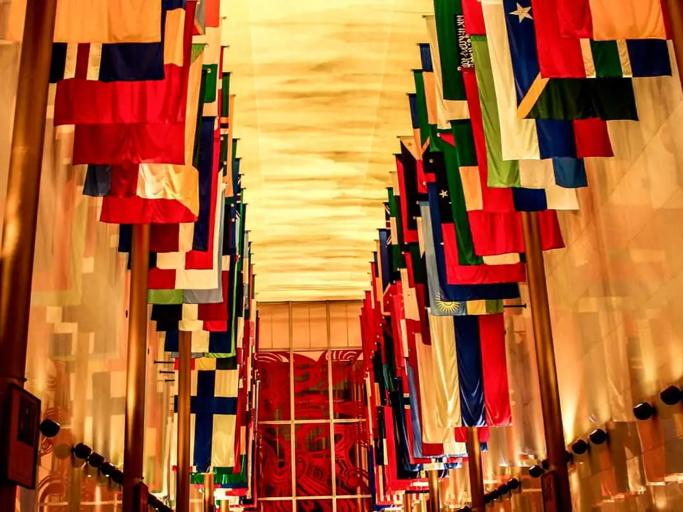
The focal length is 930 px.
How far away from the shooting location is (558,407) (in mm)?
15266

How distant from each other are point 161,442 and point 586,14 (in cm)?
1906

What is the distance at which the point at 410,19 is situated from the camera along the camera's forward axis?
2204cm

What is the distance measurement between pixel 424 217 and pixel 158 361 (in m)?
8.88

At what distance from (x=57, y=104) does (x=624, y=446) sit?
1051cm

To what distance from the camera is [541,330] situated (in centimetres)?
1587

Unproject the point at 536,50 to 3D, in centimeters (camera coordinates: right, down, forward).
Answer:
(250, -265, 1198)

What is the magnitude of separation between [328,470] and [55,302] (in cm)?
3215

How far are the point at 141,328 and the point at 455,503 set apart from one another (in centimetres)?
1861

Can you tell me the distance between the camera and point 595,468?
55.9ft

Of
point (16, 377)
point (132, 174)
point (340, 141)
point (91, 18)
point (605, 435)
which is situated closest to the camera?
point (16, 377)

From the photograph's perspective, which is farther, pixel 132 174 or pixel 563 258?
pixel 563 258

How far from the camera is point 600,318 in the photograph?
54.8 feet

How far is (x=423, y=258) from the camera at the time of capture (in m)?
20.2

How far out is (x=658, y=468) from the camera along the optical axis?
46.4 ft

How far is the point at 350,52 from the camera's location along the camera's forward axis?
23428 mm

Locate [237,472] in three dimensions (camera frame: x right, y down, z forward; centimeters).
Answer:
(-302, 630, 2704)

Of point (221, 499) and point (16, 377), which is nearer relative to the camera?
point (16, 377)

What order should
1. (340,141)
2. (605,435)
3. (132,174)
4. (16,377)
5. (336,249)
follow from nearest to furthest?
(16,377) → (132,174) → (605,435) → (340,141) → (336,249)

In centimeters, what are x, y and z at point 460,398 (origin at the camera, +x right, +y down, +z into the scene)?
(238, 285, 1865)

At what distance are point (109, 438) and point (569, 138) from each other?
35.1ft

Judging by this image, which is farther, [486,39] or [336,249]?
[336,249]

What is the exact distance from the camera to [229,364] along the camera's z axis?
84.4 feet
